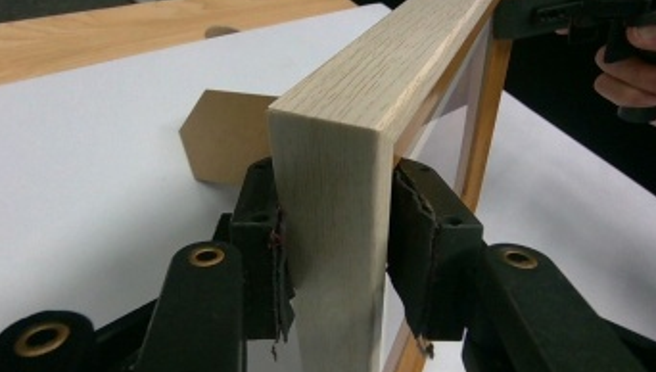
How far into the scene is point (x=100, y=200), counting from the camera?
240 mm.
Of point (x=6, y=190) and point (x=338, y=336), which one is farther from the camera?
Point (x=6, y=190).
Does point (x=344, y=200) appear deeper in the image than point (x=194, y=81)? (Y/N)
N.
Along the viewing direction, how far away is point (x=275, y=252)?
80 mm.
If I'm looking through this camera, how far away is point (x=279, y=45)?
421 mm.
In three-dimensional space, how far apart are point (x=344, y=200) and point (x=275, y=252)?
17 mm.
